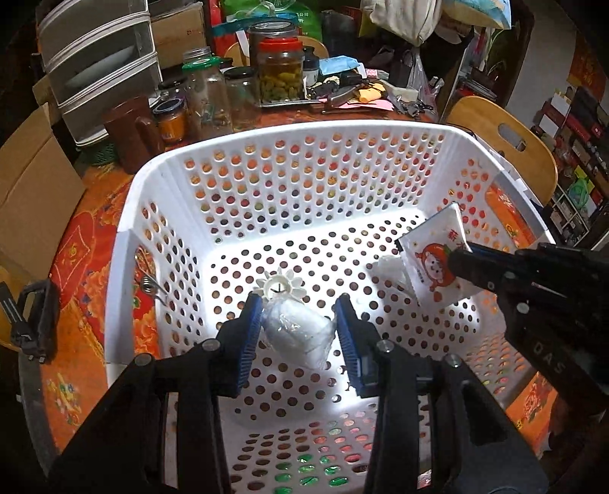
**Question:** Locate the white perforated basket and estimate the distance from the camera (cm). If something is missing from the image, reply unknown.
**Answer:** (126, 228), 10.4 centimetres

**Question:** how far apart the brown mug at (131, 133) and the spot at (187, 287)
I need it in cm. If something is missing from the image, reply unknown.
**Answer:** Somewhere around 27.3 centimetres.

